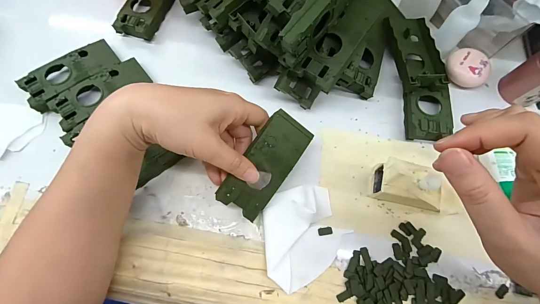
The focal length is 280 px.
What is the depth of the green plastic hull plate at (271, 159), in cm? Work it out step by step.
Endpoints: (290, 116), (226, 205)
True size ≈ 10.6 cm
Apparent size = sqrt((290 - 226)^2 + (205 - 116)^2) = 110 px
Distance from the camera = focal length * true size / apparent size = 280 * 10.6 / 110 = 27.0 cm
